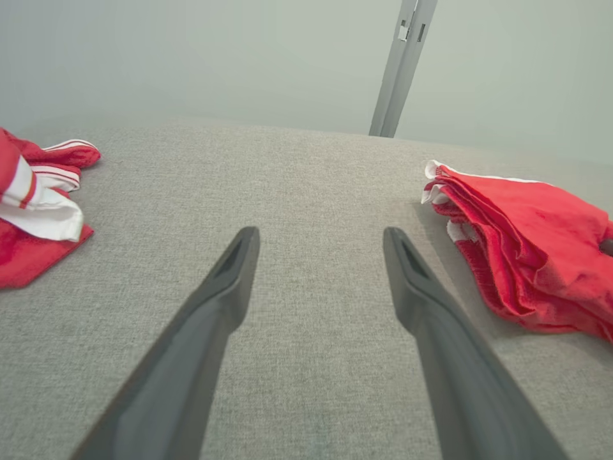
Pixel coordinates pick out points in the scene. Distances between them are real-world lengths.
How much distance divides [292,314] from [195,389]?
13.6 centimetres

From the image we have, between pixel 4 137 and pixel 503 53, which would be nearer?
pixel 4 137

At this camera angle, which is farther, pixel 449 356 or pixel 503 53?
pixel 503 53

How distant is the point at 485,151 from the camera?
1.540ft

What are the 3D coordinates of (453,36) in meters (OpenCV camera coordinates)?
(0.324, -0.428, 0.655)

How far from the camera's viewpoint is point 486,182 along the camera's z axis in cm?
25.9

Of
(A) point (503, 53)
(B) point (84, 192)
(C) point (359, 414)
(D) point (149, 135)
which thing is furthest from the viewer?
(A) point (503, 53)

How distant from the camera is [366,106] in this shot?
2.401 feet

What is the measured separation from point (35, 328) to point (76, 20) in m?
0.65

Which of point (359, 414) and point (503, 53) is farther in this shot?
point (503, 53)

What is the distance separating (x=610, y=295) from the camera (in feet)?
0.62

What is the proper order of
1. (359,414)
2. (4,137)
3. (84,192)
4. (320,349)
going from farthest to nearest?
(84,192)
(4,137)
(320,349)
(359,414)

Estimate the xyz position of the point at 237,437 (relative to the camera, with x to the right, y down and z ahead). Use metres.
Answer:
(-0.033, 0.099, 0.149)

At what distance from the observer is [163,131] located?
0.37 meters

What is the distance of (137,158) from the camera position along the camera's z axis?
0.31 meters

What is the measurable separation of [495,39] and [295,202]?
0.71m

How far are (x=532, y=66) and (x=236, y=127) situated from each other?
2.477ft

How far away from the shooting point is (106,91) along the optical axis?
25.07 inches

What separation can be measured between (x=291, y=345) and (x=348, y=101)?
2.162 feet

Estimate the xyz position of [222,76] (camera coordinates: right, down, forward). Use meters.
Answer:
(-0.179, -0.326, 0.649)

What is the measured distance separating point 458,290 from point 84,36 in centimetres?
75.9

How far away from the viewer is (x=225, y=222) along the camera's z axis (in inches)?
9.87

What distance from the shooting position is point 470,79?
71.9cm
